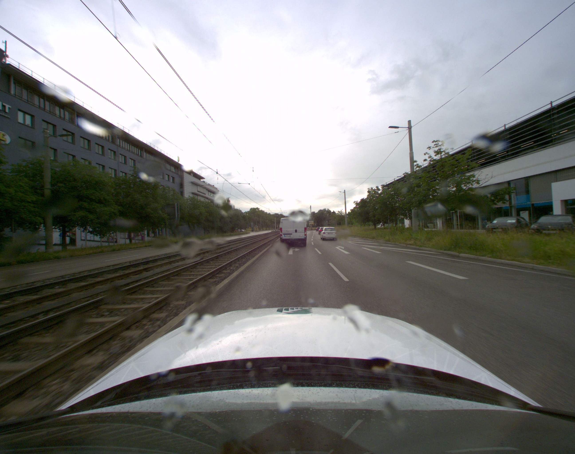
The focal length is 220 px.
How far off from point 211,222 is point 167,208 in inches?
696

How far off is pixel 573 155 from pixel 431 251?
22.0m

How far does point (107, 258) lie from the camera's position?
15.1 metres

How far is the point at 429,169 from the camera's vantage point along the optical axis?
49.3ft

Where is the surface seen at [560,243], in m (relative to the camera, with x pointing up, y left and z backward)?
(-0.62, -9.56, -7.65)

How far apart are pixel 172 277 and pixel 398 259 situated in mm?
8945

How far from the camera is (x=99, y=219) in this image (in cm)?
2130

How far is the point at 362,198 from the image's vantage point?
115 feet

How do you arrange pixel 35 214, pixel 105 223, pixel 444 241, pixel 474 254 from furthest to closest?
pixel 105 223
pixel 35 214
pixel 444 241
pixel 474 254

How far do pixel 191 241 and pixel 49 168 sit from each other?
2087cm

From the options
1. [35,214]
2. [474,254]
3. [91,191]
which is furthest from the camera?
[91,191]

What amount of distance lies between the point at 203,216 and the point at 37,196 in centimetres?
3131

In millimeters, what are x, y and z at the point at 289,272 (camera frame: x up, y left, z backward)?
(-1556, 77, -7190)

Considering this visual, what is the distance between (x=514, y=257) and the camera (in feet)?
27.5

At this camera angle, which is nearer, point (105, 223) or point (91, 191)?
point (91, 191)

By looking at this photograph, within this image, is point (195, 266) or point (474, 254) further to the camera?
point (474, 254)

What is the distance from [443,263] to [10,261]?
980 inches

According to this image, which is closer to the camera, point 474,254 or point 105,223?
point 474,254

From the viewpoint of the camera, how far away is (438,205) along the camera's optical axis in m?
14.2

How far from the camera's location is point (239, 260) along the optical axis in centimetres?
1016

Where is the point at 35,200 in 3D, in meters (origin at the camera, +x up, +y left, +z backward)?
(1.87, 18.82, -15.79)

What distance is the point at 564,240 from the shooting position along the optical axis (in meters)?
7.57

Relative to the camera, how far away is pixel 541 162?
22912mm
